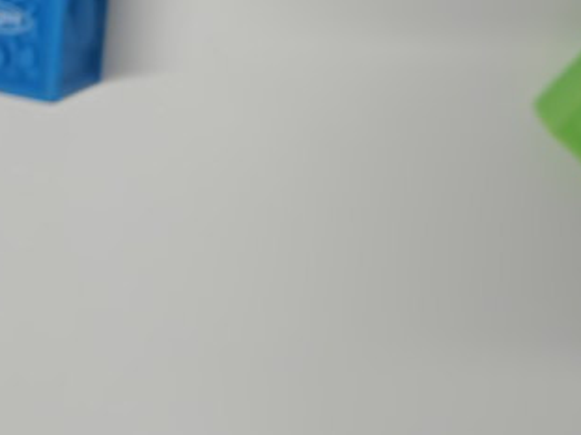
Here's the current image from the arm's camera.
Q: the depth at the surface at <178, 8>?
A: 0.394 m.
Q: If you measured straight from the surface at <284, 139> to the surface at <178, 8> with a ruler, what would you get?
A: 0.067 m.
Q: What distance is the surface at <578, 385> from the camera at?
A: 0.413 m.
